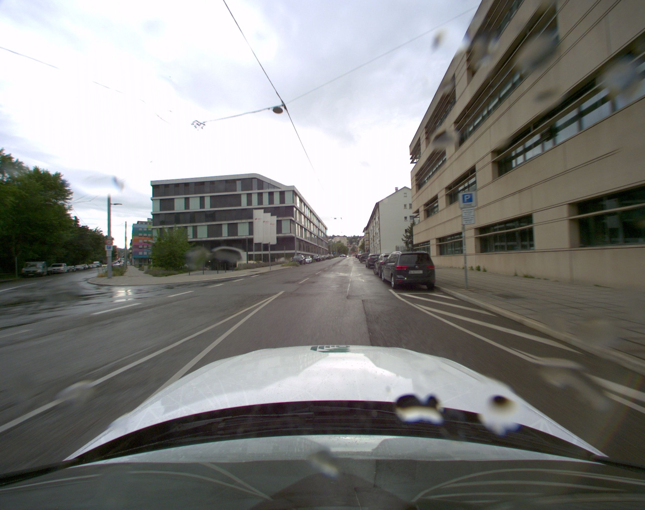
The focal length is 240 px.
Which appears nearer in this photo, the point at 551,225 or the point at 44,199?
the point at 551,225

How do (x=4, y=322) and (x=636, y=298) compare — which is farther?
(x=4, y=322)

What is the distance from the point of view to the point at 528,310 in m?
5.61

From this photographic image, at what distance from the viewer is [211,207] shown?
193ft

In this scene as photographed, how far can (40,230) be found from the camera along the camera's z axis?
39.9 m

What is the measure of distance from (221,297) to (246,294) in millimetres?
991

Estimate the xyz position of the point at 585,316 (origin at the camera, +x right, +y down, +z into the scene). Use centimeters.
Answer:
(527, 127, 492)

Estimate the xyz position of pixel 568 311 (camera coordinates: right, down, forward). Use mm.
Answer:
(5316, 1264, 5320)

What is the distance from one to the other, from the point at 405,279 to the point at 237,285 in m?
9.40

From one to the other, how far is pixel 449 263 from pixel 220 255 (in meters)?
51.4

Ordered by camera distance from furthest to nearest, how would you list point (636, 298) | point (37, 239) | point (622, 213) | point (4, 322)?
1. point (37, 239)
2. point (622, 213)
3. point (4, 322)
4. point (636, 298)

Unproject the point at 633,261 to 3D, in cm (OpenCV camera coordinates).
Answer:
(923, 23, 728)

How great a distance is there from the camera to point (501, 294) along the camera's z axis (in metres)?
7.59

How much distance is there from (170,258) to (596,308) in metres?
33.4

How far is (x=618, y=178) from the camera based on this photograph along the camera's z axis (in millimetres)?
7569

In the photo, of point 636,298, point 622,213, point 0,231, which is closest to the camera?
point 636,298

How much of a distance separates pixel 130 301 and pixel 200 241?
179 feet

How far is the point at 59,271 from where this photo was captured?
46.1 m

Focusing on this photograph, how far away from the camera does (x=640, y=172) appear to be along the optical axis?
7.01 meters

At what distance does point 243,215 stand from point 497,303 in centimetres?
5765

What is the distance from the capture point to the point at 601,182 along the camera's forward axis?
8142mm

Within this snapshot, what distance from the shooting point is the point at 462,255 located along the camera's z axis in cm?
1865

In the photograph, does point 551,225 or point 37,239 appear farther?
point 37,239
